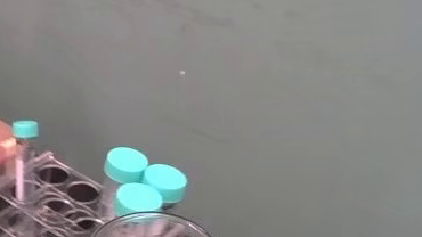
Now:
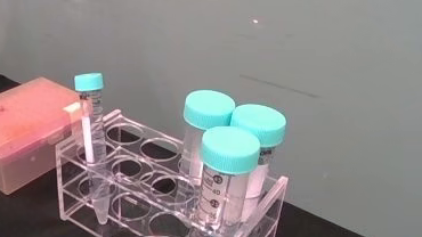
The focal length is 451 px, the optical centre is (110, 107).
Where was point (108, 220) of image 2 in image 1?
out of view
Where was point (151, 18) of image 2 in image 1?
[90, 56]
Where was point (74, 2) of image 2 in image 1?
[20, 30]
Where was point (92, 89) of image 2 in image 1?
[28, 136]
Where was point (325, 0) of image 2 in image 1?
[242, 64]
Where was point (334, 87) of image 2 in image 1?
[244, 139]
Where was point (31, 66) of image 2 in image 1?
out of view
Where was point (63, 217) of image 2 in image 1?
out of view
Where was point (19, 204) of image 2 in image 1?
out of view
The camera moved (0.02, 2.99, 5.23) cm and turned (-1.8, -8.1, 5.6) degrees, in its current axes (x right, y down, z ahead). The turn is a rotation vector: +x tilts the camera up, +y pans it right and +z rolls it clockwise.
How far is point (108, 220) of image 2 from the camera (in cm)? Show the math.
Match in image 1: out of view, so can't triangulate
Estimated depth ~ 36.9 cm
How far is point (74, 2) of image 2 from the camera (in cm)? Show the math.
Match in image 1: (20, 30)
Lens distortion: small
Without the rotation = (20, 30) rotated by (1.8, 8.1, -5.6) degrees = (77, 23)
Disparity in y = 23 - 2 = 21 px
Pixels from centre = 23 - 107 = -84 px
Depth = (focal length * move down - pixels from centre * move ahead) / disparity = (451 * 2.99 - (-84) * 5.23) / 21 = (1348.49 - (-439.32)) / 21 = 1787.81 / 21 = 85.1 cm
